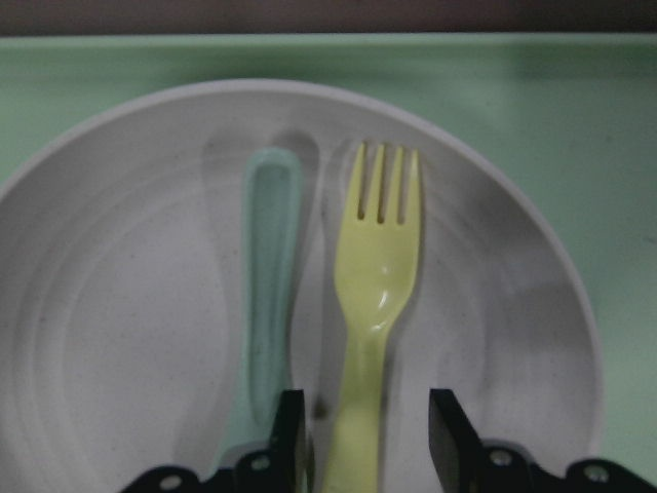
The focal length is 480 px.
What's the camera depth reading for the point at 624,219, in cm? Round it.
16
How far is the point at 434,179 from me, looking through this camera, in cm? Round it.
14
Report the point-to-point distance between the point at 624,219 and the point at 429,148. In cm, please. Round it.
8
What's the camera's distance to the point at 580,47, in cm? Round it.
14
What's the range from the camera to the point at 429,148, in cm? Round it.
13
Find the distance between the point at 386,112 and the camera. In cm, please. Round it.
13
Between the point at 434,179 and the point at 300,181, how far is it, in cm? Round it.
4
